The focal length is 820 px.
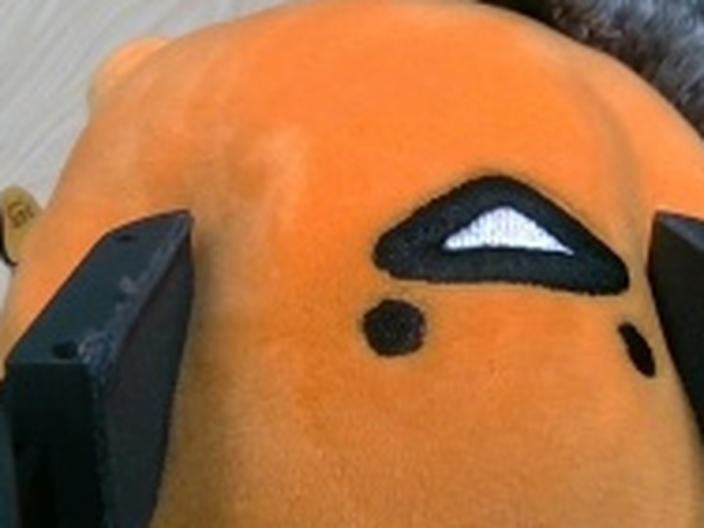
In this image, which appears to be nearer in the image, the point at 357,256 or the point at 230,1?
the point at 357,256

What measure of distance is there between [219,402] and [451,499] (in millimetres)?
25

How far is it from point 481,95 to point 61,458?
2.34 inches

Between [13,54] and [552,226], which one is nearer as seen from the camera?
[552,226]

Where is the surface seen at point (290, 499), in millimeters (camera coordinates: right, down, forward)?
(-6, 22, 77)

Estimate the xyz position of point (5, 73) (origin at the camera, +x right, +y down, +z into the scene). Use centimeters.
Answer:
(-12.1, -6.7, 27.9)

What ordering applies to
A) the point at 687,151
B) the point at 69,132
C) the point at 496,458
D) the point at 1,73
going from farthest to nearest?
the point at 1,73, the point at 69,132, the point at 687,151, the point at 496,458

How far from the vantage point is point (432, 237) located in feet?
0.288

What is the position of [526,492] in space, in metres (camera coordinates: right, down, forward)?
(0.016, 0.021, 0.077)

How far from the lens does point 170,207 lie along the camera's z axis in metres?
0.098

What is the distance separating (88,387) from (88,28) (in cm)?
26.2

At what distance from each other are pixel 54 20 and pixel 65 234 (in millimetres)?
229

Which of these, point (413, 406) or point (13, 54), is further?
point (13, 54)

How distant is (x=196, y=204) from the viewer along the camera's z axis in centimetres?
9.6

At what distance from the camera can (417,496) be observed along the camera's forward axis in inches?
3.02

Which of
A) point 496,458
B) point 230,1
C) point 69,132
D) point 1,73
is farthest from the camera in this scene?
point 230,1

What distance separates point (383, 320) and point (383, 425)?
11 millimetres

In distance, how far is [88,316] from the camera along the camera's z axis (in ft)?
0.237

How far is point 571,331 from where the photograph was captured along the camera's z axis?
8.4cm

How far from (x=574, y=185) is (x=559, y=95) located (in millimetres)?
12

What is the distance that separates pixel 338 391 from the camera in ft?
0.268

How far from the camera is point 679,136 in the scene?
10.7cm

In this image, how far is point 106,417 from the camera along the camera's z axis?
2.65 inches
